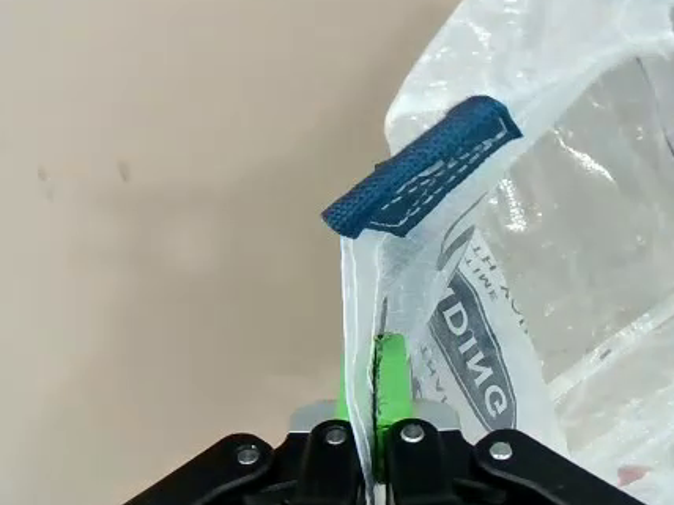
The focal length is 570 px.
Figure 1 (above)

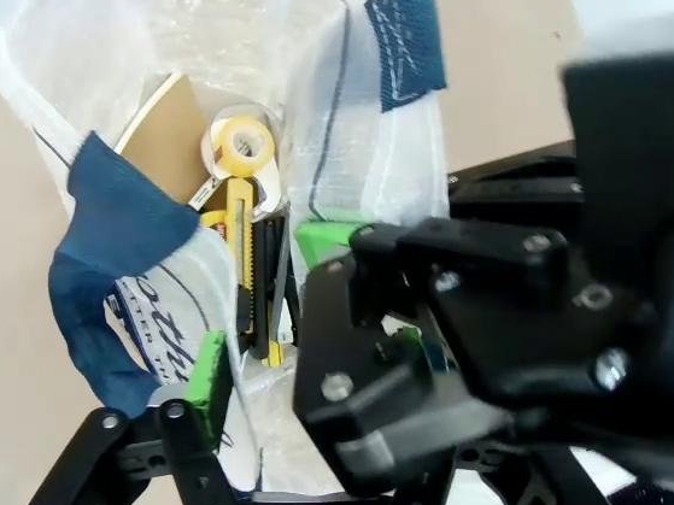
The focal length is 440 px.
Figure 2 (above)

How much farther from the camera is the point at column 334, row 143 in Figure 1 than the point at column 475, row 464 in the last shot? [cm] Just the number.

27.1

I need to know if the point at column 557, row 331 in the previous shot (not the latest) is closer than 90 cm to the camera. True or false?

True.

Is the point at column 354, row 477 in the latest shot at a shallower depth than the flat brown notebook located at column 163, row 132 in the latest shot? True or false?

True.

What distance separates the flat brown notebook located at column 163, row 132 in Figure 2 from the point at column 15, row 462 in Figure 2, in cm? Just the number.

36.4

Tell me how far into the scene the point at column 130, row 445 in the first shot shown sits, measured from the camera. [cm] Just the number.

36.0

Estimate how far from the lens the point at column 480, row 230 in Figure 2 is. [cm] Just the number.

9.4

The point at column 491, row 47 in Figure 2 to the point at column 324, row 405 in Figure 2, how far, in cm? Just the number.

50.7

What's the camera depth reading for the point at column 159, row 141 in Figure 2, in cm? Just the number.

34.1

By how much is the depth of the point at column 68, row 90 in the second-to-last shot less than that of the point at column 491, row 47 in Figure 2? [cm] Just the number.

11.7

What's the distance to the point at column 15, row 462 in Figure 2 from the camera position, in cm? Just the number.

32.1

